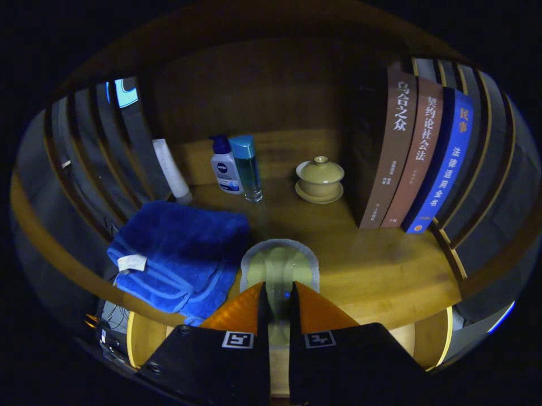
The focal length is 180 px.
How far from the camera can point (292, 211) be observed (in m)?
0.318

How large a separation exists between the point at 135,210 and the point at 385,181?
40.3cm

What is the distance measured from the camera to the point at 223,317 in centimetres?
7.9

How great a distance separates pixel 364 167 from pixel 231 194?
263mm

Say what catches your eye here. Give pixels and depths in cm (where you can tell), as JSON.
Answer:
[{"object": "white tube", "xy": [171, 168], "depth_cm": 32.3}, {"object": "lidded tea bowl", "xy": [319, 179], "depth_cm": 28.2}, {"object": "wooden countertop", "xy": [378, 270], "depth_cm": 19.9}, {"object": "white lotion bottle", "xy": [224, 166], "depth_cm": 32.7}, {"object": "folded blue towel", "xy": [180, 254], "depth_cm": 19.0}, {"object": "pulled-out drawer", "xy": [431, 338]}]

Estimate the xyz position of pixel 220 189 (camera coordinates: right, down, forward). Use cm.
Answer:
(-11.2, -3.6, 39.9)

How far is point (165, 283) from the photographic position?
17.8cm

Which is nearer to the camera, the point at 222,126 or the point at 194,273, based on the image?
the point at 194,273

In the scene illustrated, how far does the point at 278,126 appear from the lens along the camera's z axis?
1.048 feet

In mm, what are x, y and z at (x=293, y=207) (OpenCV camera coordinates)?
(40, 8, 325)

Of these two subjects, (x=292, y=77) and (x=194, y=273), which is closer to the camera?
(x=194, y=273)

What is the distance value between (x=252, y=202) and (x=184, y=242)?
6.72 inches

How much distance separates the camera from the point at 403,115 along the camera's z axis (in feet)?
0.421

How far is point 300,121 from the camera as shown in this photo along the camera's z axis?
309 millimetres

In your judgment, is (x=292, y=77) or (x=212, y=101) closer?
(x=292, y=77)

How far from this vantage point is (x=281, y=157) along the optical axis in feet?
1.210

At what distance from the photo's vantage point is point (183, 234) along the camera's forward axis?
0.712 ft

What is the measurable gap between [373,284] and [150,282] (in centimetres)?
28.6
